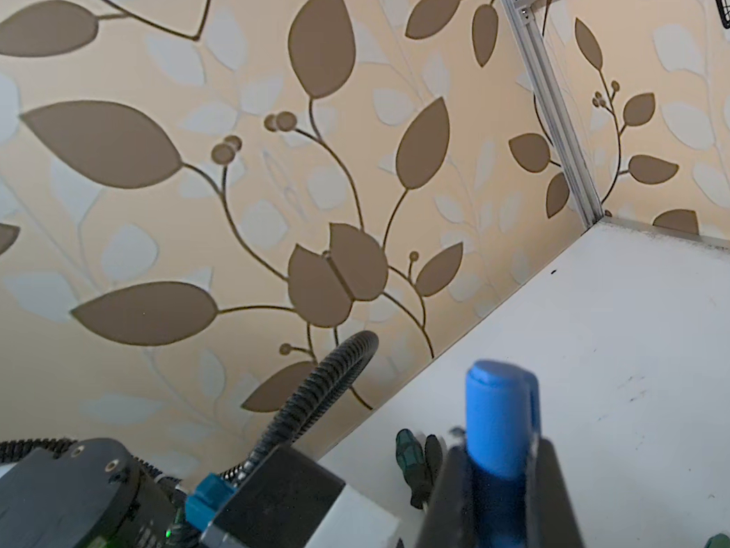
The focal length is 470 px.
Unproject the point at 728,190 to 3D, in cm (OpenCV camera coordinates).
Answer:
(50.8, -10.5, 54.6)

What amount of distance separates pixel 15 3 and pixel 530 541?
2.449ft

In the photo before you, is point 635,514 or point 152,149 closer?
point 635,514

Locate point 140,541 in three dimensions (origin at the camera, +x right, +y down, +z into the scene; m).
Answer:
(-0.073, 0.085, 0.207)

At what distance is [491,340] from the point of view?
2.381 ft

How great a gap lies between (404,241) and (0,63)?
0.520 meters

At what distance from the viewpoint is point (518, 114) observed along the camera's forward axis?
0.797 meters

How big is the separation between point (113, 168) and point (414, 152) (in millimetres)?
395

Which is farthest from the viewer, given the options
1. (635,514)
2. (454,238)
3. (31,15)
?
(454,238)

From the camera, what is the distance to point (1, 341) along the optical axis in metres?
0.698

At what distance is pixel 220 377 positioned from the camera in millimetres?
772

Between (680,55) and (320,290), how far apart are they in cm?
61.2

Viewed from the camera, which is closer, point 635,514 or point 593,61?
point 635,514

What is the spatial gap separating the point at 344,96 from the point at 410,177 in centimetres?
15.8

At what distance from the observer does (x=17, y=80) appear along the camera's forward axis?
2.073 ft

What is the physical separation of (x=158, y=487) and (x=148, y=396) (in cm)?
57.3

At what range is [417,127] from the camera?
0.755m

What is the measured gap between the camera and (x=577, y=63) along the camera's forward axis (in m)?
0.689

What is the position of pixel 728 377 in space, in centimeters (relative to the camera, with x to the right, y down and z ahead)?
(38.3, 10.8, 43.4)

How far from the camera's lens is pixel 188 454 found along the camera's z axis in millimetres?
787

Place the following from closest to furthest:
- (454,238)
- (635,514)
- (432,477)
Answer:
1. (635,514)
2. (432,477)
3. (454,238)

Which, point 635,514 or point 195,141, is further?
point 195,141

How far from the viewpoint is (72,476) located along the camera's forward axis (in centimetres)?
22.1
